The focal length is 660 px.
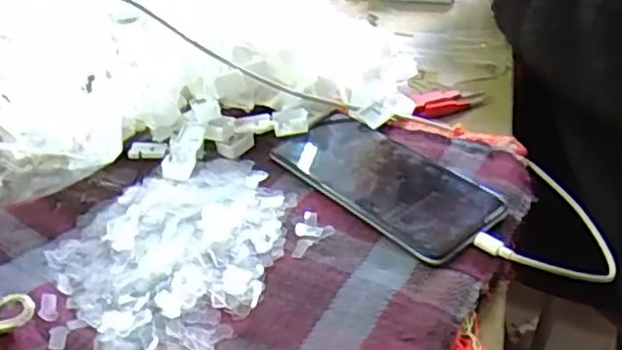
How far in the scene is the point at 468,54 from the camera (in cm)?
65.1

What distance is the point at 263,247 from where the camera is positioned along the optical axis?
0.406 metres

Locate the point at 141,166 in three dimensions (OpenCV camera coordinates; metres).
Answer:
(-0.125, -0.006, 0.487)

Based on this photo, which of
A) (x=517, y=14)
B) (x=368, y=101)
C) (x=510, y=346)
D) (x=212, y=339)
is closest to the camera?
(x=212, y=339)

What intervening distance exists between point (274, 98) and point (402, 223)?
0.165 meters

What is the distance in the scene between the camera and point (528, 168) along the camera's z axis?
1.582ft

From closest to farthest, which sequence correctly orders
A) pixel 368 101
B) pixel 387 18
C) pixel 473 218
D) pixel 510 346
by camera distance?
1. pixel 473 218
2. pixel 368 101
3. pixel 387 18
4. pixel 510 346

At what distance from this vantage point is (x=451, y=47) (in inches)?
26.20

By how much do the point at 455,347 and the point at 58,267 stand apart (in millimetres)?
237

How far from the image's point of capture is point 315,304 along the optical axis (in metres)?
0.368

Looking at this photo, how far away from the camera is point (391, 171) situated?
45.1 centimetres

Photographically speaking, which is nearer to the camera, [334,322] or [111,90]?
[334,322]

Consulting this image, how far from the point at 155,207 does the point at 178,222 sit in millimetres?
23

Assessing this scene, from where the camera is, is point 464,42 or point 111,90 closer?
point 111,90

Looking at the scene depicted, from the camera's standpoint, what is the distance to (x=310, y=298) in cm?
37.2

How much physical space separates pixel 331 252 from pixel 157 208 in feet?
0.385

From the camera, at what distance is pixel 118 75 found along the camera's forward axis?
0.577 meters

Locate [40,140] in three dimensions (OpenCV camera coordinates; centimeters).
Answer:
(-20.1, -2.6, 49.1)

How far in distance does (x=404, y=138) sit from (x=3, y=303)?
295 mm

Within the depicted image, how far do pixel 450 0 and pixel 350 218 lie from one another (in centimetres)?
44.6

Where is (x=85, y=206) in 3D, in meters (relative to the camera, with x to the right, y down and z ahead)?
(-0.151, 0.021, 0.441)

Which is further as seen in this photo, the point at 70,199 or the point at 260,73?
the point at 260,73

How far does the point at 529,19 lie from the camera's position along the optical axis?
60.5 cm
